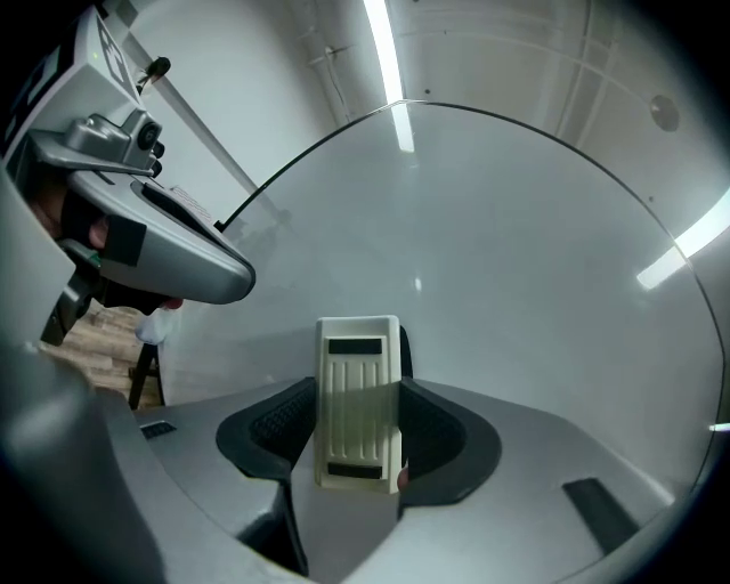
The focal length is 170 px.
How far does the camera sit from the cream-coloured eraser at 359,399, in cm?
9.0cm

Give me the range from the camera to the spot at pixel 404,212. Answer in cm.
17.2cm

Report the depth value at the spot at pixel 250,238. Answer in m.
0.234m

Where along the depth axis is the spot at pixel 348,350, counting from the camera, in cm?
9.7cm

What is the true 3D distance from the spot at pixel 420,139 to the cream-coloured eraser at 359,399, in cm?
35.6cm

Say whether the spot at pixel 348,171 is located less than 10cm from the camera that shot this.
no

